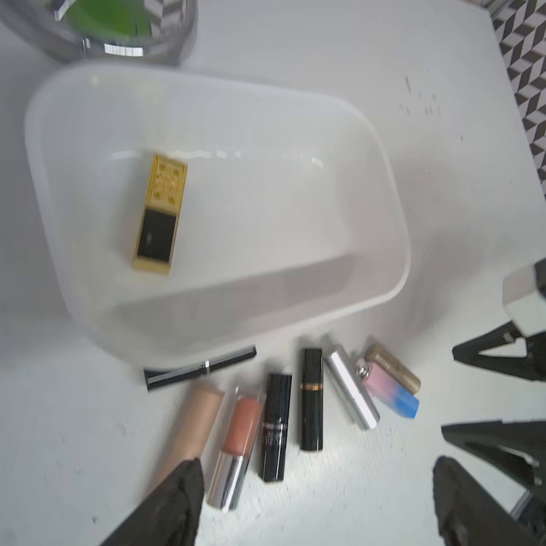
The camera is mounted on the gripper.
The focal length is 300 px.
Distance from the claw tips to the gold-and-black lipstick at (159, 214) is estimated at nineteen centimetres.
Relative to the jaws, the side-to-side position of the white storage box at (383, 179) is seven centimetres to the right.
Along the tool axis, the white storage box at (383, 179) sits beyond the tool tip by twenty-two centimetres.
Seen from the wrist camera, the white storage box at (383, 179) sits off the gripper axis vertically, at five centimetres up.
